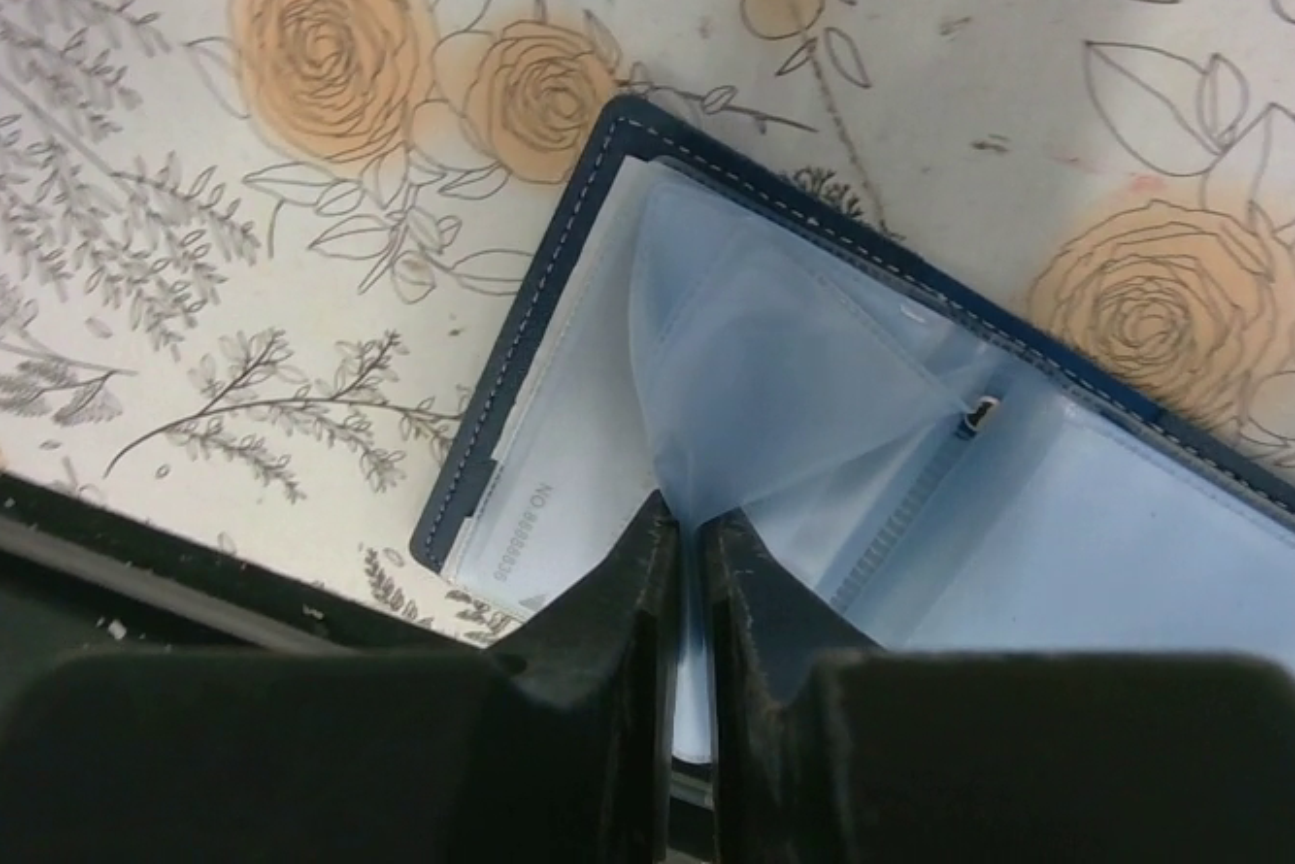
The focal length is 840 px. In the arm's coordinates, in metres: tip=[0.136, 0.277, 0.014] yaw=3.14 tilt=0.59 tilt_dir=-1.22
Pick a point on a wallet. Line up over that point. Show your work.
Wallet: pixel (748, 367)
Spot straight below the gripper: (706, 487)
Gap right in the image ≈ 0.010 m
Gap up in the image ≈ 0.027 m
Image right, in the arm's axes = (cos(yaw), sin(yaw)) = (cos(3.14), sin(3.14)) = (-1.000, 0.002)
Image up, in the arm's axes = (-sin(yaw), cos(yaw)) = (-0.002, -1.000)
Move = gap right × image right + gap up × image up = 0.010 × (-1.000, 0.002) + 0.027 × (-0.002, -1.000) = (-0.010, -0.027) m
Goal = tip + move = (0.136, 0.277) + (-0.010, -0.027) = (0.126, 0.250) m
Length of the move = √((-0.010)² + (-0.027)²) = 0.029 m
Lined up already (within 0.02 m)? 0.029 ≥ 0.02, so no
